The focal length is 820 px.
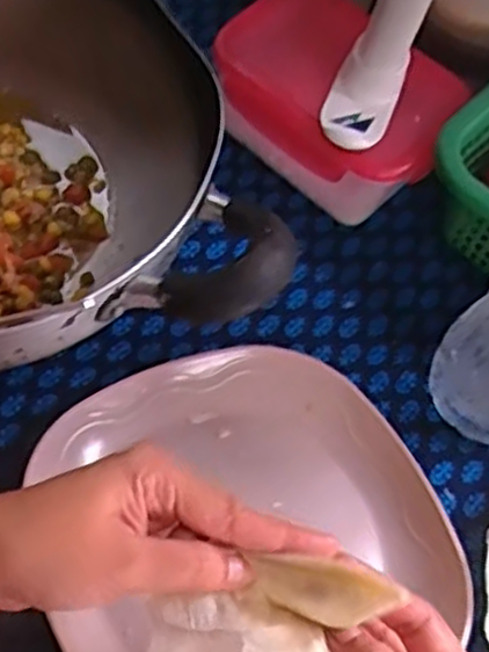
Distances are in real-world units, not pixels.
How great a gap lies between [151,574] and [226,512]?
39mm

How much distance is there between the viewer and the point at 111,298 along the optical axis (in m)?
0.402

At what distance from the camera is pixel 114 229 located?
52.1 centimetres

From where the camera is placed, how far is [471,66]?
59.9 centimetres

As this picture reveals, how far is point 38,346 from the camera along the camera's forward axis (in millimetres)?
397

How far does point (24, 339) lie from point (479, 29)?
360 millimetres

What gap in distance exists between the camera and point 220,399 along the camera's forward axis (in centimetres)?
48.5

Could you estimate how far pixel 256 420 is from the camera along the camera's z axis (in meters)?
0.488

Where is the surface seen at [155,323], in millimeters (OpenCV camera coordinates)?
(-56, -2, 514)

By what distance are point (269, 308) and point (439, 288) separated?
0.113m

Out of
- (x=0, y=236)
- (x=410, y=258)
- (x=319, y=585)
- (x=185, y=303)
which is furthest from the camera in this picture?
(x=410, y=258)

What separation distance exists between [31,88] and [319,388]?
0.278 m

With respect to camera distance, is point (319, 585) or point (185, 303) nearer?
point (319, 585)

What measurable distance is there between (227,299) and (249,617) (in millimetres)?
148

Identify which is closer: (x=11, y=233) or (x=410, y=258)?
(x=11, y=233)

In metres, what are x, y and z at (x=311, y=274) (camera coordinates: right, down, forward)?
(0.042, -0.033, 0.551)

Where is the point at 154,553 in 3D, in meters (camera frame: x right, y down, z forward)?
(-0.035, 0.088, 0.311)

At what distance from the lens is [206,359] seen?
1.596ft

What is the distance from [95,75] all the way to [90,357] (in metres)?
0.189

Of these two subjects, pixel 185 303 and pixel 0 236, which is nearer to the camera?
pixel 185 303

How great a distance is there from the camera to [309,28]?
1.795 ft

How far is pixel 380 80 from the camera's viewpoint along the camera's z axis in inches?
20.11

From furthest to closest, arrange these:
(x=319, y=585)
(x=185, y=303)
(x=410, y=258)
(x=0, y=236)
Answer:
(x=410, y=258), (x=0, y=236), (x=185, y=303), (x=319, y=585)
